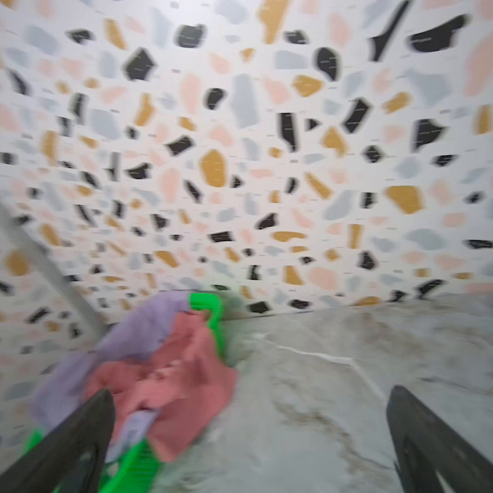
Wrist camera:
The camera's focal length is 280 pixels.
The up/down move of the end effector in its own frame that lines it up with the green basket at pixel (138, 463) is 35.5cm down.
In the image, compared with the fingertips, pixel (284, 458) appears lower.
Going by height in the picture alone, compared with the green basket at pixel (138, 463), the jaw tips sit higher.
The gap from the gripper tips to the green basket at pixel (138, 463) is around 42.2cm.
